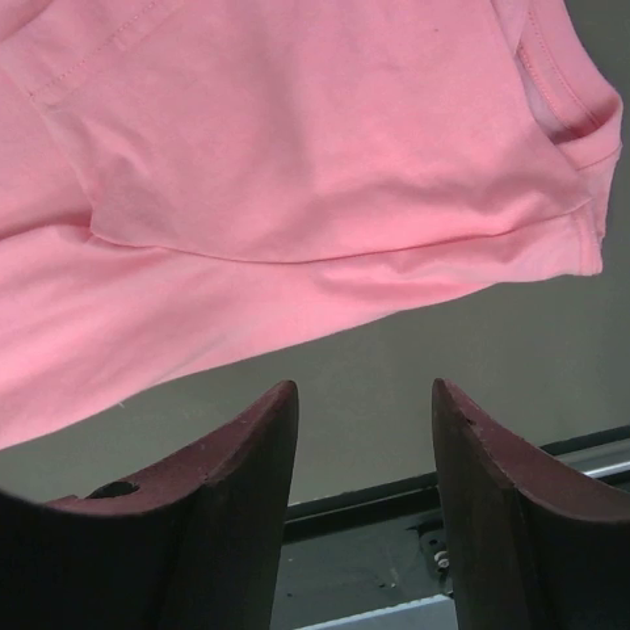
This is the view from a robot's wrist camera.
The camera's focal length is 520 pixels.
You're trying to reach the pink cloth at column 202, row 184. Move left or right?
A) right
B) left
B
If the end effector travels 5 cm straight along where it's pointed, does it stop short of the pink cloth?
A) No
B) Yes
B
